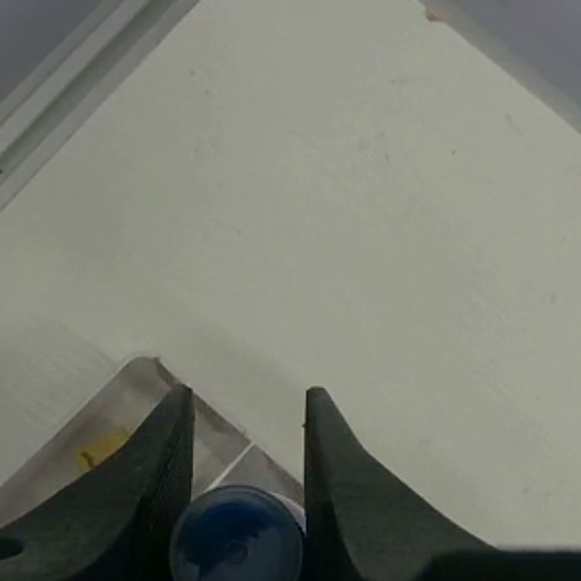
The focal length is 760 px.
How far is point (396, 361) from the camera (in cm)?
34.5
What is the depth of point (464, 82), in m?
0.383
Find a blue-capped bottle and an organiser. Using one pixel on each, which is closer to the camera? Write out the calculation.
Blue-capped bottle: at (238, 558), depth ≈ 10.7 cm
Organiser: at (114, 424), depth ≈ 28.9 cm
Comparison: 10.7 < 28.9
Closer: blue-capped bottle
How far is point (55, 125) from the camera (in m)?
0.349
